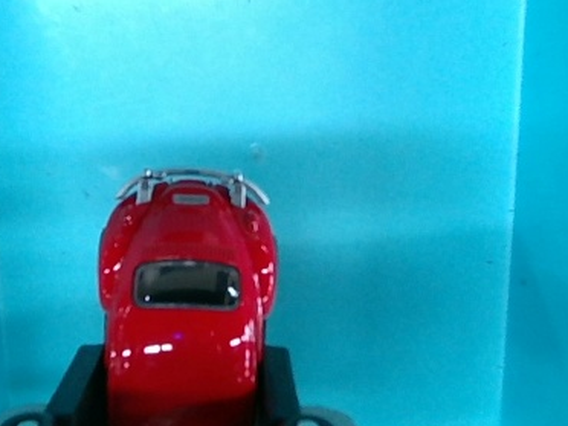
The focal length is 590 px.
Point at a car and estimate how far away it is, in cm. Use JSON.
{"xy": [188, 260], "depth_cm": 13.7}
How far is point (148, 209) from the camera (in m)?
0.158
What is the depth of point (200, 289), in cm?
13.6
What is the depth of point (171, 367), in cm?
13.0
